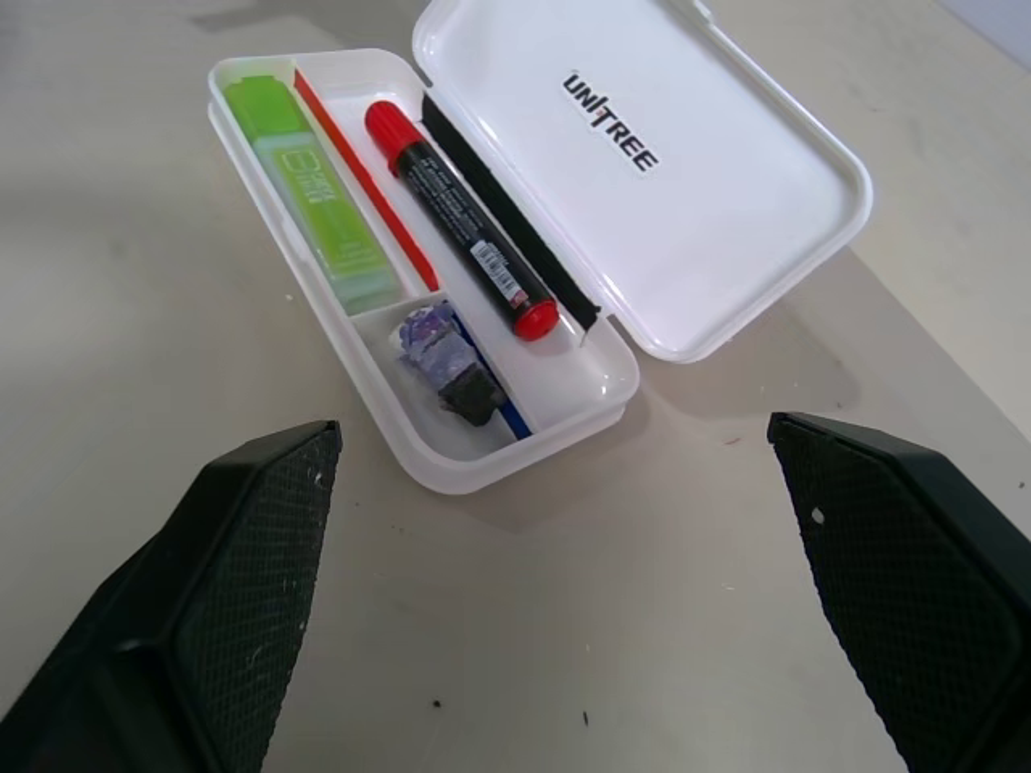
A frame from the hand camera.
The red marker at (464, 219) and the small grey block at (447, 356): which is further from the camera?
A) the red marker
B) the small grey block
A)

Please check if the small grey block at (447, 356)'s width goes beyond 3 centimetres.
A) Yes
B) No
B)

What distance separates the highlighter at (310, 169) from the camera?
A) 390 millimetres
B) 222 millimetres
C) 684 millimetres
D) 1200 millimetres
B)

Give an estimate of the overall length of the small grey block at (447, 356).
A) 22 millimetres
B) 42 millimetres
B)

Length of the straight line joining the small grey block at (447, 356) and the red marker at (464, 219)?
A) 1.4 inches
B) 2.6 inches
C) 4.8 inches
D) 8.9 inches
B)

